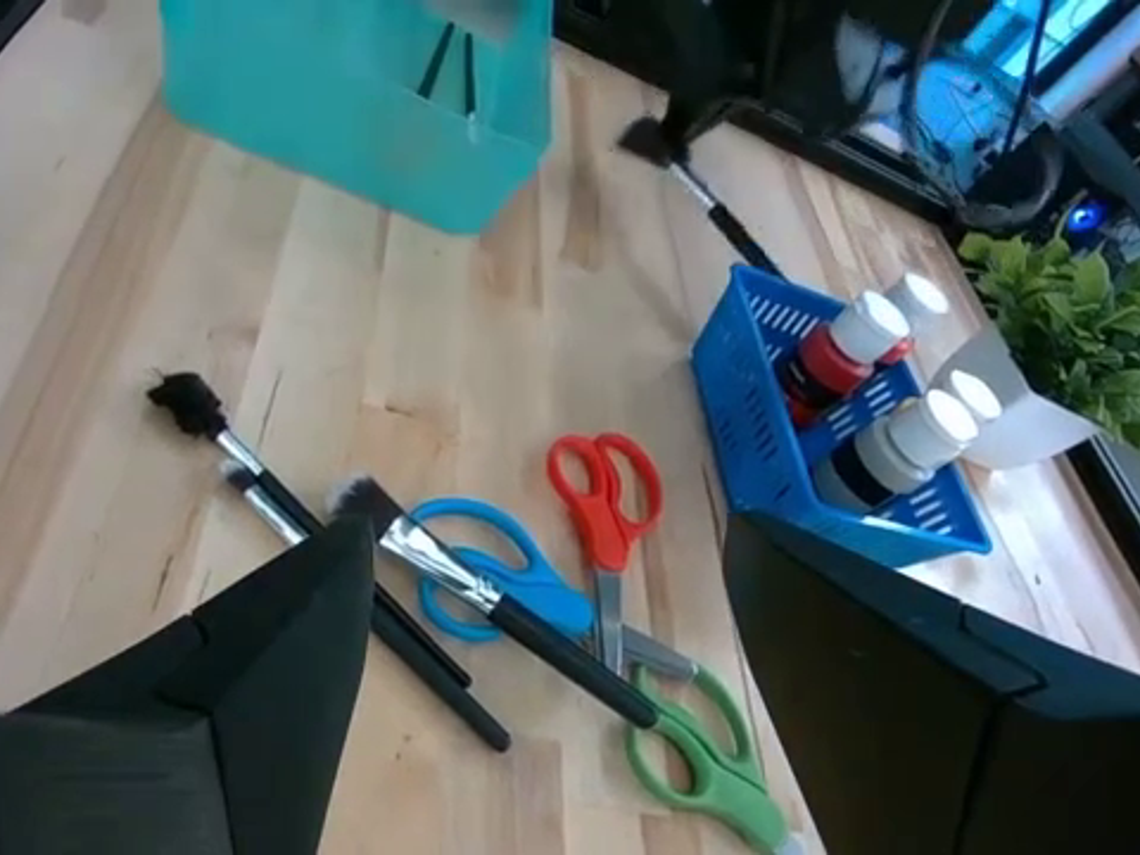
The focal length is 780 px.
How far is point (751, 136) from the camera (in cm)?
67.7
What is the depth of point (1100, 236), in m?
3.14
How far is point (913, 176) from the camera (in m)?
0.75
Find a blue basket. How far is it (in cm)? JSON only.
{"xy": [929, 526], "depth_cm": 37.0}
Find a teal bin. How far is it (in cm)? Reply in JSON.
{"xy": [300, 74], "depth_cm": 34.3}
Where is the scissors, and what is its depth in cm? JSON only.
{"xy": [606, 530], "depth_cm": 32.3}
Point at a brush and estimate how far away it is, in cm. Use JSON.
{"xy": [416, 537], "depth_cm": 27.6}
